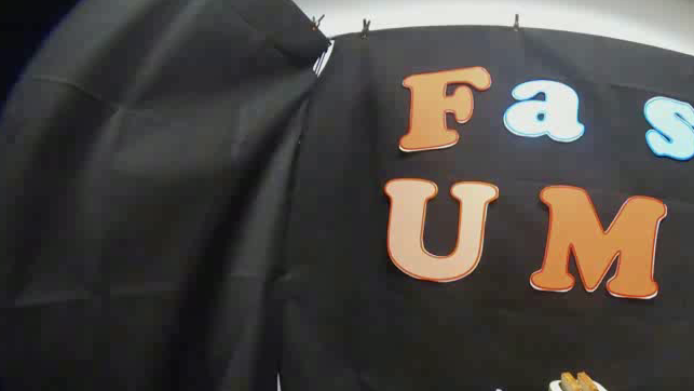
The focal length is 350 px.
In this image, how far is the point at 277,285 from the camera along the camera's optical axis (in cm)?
97.2

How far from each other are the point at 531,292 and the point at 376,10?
1296 mm

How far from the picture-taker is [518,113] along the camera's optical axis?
0.866 m

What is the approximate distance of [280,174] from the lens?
1035 millimetres

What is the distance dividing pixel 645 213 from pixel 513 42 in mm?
728

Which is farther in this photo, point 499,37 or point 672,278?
point 499,37

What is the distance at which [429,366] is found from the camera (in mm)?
774

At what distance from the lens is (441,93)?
3.217 ft

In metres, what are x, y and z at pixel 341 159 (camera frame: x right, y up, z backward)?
(-0.020, 0.120, -1.042)

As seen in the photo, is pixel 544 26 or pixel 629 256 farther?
pixel 544 26

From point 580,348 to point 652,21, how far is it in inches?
53.87

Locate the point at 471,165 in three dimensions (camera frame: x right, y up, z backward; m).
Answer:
(0.314, 0.094, -0.877)

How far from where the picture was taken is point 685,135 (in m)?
0.645

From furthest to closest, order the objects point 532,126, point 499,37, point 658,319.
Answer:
point 499,37, point 532,126, point 658,319

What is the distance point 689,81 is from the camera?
0.678 m

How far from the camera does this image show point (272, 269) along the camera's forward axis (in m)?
0.964

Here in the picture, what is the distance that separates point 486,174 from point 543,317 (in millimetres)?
439

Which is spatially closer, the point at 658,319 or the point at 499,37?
the point at 658,319

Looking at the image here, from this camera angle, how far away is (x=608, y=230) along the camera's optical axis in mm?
674

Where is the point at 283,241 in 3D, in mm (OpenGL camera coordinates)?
(-190, -142, -1026)

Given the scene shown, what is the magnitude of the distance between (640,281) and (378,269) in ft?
2.222

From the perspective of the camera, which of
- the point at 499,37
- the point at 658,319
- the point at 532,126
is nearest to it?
the point at 658,319

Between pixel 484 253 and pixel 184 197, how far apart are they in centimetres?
72.8
